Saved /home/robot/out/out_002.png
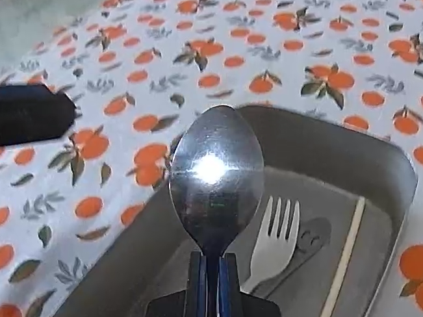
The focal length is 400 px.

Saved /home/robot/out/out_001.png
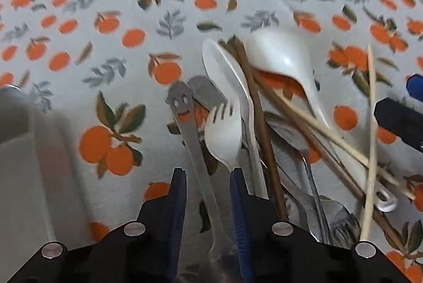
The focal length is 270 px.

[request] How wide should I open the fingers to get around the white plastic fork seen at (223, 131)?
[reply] 2.4 centimetres
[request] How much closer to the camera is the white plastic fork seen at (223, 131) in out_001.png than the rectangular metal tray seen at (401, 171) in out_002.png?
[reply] 4.2 centimetres
